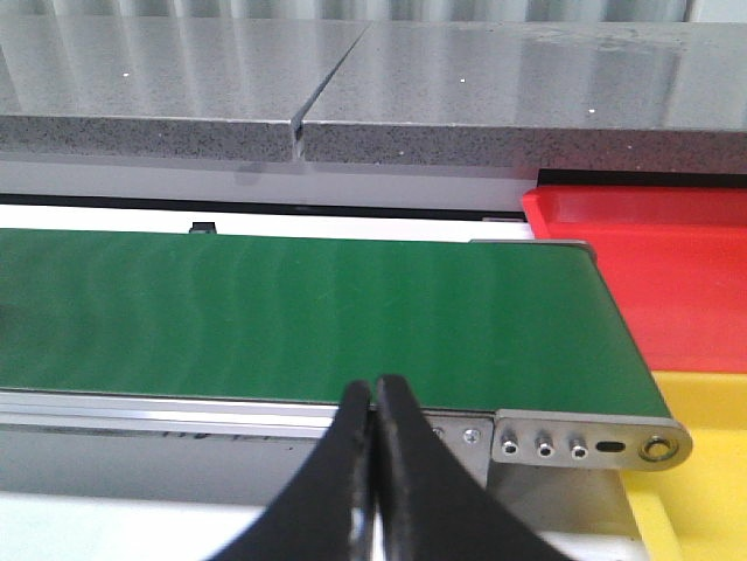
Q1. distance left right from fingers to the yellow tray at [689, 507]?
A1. Right by 15 cm.

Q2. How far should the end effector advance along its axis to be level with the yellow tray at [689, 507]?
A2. 13 cm.

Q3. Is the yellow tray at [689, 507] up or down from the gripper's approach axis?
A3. Down.

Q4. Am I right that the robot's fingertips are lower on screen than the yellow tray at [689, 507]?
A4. No.

